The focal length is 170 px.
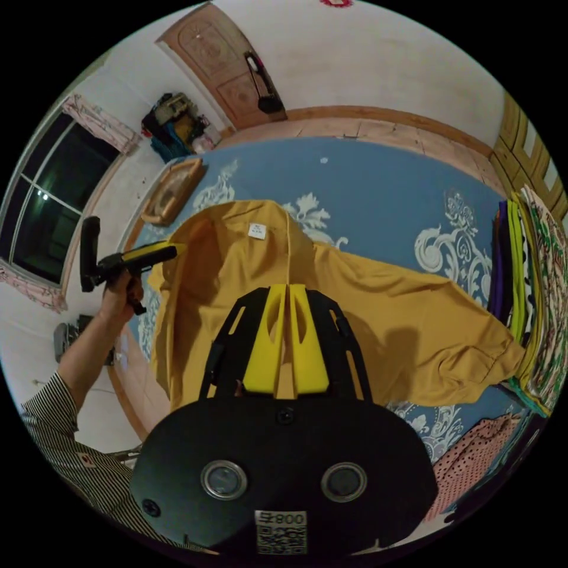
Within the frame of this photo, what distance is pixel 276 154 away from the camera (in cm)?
56.5

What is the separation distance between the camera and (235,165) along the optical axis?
648mm

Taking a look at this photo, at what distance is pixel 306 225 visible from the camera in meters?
0.442

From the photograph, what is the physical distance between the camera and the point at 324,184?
17.73 inches

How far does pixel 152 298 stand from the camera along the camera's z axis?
25.53 inches

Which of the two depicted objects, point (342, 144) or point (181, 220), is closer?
point (342, 144)

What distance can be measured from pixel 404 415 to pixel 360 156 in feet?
2.495

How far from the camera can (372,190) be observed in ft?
1.291

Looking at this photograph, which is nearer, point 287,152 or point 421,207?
point 421,207

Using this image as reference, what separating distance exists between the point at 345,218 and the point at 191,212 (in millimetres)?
702

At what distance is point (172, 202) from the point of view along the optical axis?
0.676 metres

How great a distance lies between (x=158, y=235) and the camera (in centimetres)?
77.5

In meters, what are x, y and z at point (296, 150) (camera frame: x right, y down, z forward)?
(0.043, -0.551, 0.529)

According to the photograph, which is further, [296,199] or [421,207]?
[296,199]

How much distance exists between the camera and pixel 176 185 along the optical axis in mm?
788

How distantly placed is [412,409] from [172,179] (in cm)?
159.3

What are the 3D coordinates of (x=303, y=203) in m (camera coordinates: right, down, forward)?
(0.052, -0.255, 0.461)

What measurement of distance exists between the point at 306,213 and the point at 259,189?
0.232m

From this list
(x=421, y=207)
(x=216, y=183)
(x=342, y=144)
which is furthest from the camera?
(x=216, y=183)

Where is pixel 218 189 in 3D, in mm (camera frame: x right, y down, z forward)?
(-312, -453, 647)

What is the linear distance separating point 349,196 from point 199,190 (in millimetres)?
752

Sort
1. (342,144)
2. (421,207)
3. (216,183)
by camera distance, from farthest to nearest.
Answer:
(216,183)
(342,144)
(421,207)

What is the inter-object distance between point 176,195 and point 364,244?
0.910 metres
